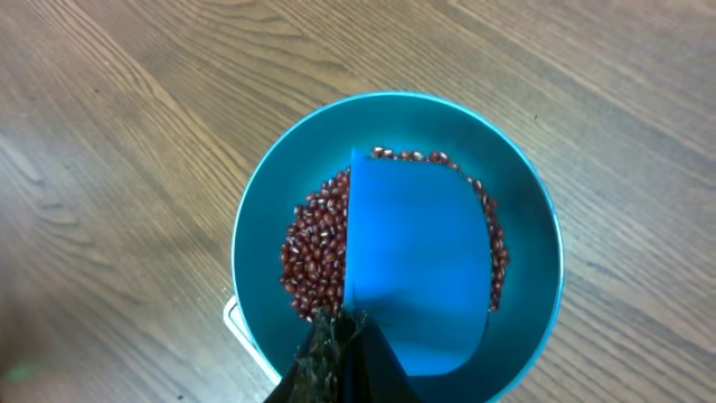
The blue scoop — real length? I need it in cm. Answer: 7.3
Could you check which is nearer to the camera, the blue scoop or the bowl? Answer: blue scoop
